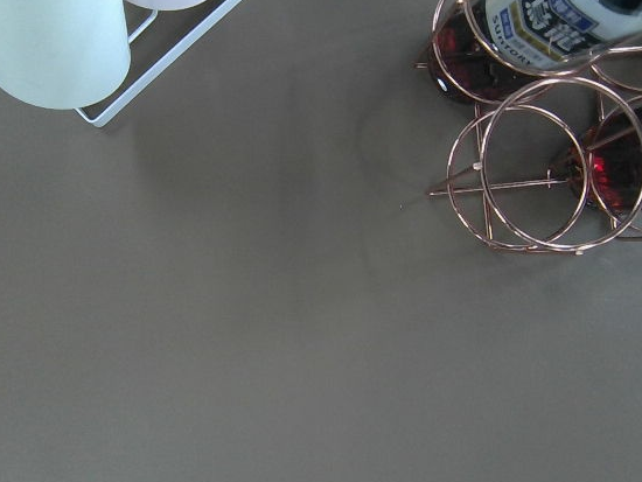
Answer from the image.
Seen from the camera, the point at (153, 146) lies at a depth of 15.0 inches.
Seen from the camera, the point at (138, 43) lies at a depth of 14.9 inches.
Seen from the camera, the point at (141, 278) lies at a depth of 14.9 inches.
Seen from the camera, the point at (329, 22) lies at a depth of 15.3 inches.
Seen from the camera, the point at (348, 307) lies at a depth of 15.2 inches.
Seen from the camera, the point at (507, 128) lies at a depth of 15.5 inches.
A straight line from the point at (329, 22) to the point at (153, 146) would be 6.0 inches long.
